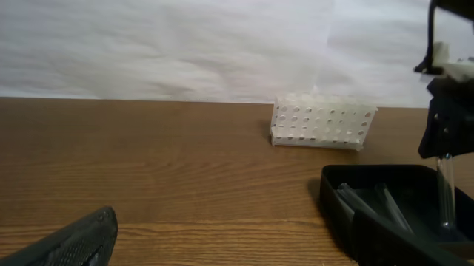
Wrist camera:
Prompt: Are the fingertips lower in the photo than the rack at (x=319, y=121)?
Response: yes

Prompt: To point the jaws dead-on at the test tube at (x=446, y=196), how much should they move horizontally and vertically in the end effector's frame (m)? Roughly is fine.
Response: 0.27 m to the right and 0.14 m down

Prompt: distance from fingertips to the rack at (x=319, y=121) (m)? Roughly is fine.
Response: approx. 0.41 m

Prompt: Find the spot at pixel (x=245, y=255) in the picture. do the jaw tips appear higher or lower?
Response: higher

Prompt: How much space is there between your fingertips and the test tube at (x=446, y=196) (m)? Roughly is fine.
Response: approx. 0.35 m

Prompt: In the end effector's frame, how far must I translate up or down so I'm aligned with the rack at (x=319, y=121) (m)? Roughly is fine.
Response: 0.11 m down

